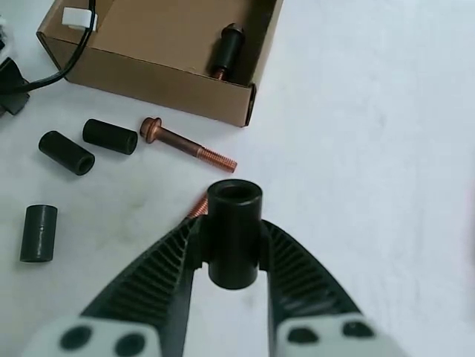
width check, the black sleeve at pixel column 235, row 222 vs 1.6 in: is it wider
no
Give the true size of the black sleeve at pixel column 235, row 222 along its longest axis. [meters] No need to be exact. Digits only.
0.04
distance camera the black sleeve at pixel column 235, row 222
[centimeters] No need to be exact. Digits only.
12
